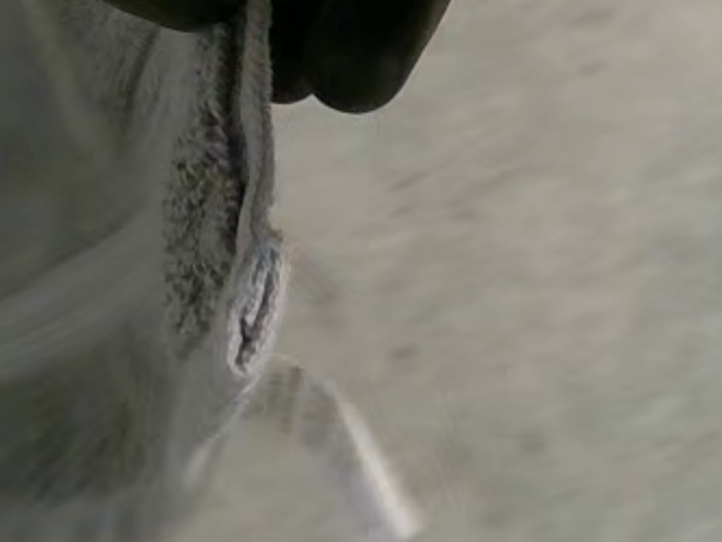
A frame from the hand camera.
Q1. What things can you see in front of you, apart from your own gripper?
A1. Fuzzy pale cloth, a pale strip, blurry background

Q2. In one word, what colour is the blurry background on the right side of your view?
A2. Grey

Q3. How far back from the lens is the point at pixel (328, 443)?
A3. 57.0 centimeters

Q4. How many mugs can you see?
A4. I can't see any mugs.

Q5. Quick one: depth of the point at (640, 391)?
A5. 61.4 centimeters

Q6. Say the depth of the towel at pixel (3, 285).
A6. 55.3 centimeters

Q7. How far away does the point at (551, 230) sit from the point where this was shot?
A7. 62.5 centimeters

